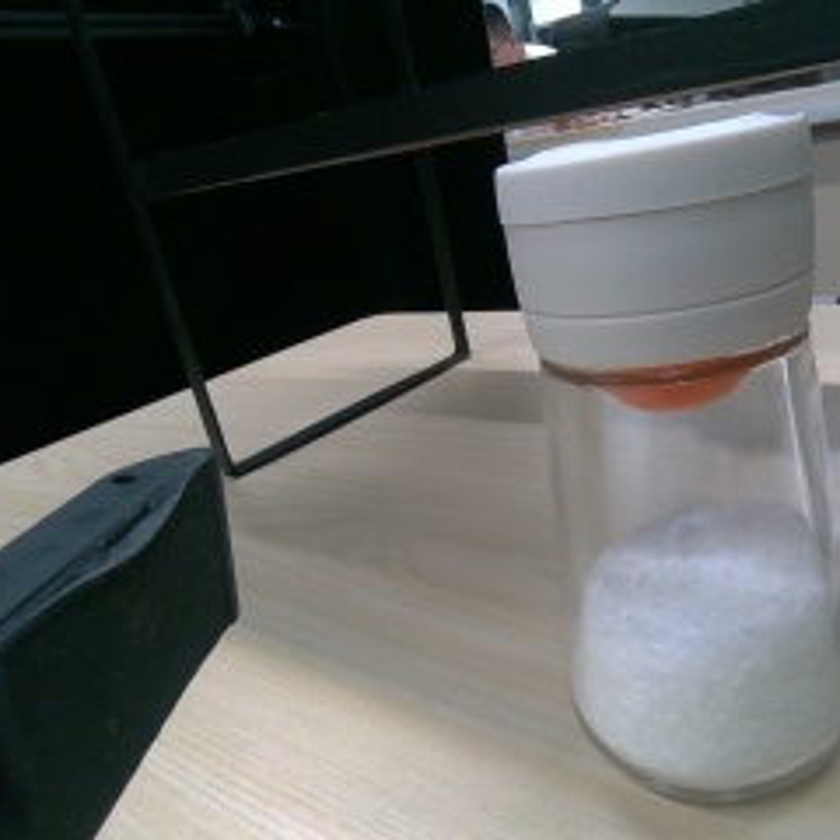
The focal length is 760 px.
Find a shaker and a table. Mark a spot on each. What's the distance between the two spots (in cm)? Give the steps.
Shaker: pixel (694, 456), depth: about 13.6 cm
Table: pixel (365, 579), depth: about 27.7 cm
Gap in the image plane: about 10.2 cm
Depth gap = 27.7 - 13.6 = 14.1 cm
Distance = sqrt(gap in the image plane^2 + depth gap^2) = sqrt(10.2^2 + 14.1^2) = 17.4 cm
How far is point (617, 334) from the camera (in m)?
0.13
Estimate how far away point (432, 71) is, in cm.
151.5
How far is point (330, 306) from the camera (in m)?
1.62
